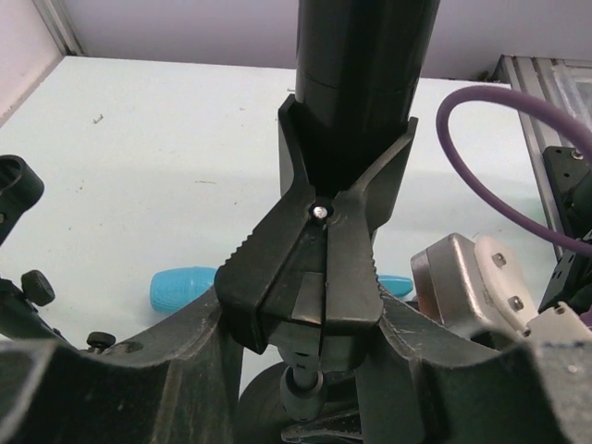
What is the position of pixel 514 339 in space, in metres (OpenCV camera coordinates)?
(0.074, 0.040, 0.132)

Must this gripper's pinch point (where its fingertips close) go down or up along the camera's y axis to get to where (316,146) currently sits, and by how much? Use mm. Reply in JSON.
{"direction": "up", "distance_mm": 41}

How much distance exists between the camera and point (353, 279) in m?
0.087

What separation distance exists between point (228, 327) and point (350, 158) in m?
0.057

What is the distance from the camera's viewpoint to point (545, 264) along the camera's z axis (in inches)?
15.54

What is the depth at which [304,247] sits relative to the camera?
94mm

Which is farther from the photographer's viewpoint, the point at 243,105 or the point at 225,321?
the point at 243,105

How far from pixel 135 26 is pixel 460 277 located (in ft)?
2.304

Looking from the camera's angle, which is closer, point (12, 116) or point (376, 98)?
point (376, 98)

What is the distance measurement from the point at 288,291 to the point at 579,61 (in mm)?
716

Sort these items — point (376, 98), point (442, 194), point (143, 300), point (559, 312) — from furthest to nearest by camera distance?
point (442, 194)
point (143, 300)
point (559, 312)
point (376, 98)

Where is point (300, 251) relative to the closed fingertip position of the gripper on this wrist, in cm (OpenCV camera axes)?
(-0.1, -1.2, -5.6)

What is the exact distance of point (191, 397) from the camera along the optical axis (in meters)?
0.067

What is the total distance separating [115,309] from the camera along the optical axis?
0.382 meters

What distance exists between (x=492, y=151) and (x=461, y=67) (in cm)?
21.4

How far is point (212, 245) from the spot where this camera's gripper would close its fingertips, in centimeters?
28.8

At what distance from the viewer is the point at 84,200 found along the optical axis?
46.7cm

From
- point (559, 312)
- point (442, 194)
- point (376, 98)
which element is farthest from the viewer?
point (442, 194)

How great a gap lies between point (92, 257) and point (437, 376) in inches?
17.20

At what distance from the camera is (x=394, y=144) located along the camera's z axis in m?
0.113

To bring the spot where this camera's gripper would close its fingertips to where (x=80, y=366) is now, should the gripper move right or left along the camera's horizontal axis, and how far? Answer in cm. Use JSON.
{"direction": "left", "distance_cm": 2.4}

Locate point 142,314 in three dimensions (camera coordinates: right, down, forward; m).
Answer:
(-0.145, 0.087, 0.378)

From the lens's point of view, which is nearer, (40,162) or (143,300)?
(143,300)

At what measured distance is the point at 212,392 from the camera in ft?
0.266

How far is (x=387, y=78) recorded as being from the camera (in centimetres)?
9.9

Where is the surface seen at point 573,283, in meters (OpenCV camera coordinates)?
(0.170, 0.038, 0.238)

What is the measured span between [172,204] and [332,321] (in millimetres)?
407
